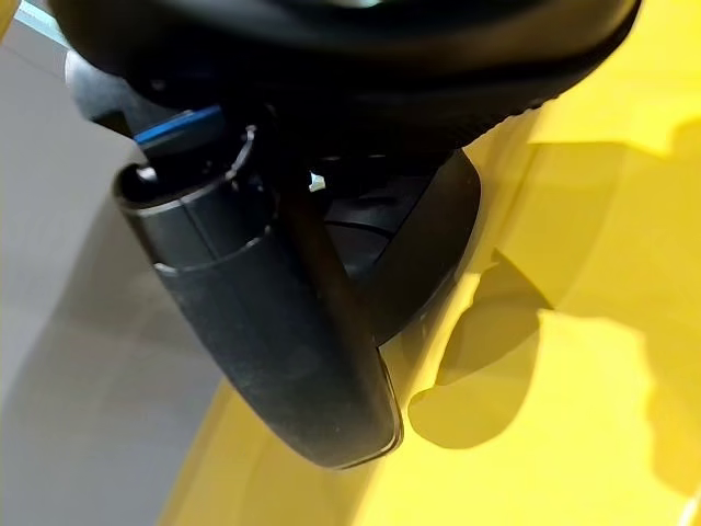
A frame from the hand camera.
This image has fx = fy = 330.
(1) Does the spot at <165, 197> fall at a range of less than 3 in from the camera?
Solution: Yep
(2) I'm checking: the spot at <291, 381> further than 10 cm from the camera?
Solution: Nope
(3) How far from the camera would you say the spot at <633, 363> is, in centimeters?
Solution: 10.7
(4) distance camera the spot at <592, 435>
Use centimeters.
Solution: 10.8
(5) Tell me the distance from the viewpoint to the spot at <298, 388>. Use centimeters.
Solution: 6.8
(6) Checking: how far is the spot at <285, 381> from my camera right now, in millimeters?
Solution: 67
